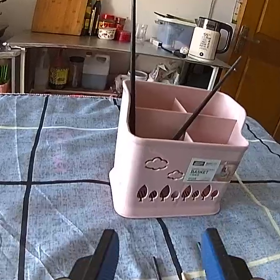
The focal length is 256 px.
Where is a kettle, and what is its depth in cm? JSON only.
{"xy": [210, 40], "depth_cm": 117.9}
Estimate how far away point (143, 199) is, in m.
0.30
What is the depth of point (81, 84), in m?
1.44
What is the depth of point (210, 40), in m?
1.18
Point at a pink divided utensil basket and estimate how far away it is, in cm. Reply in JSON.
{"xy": [178, 171], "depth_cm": 28.4}
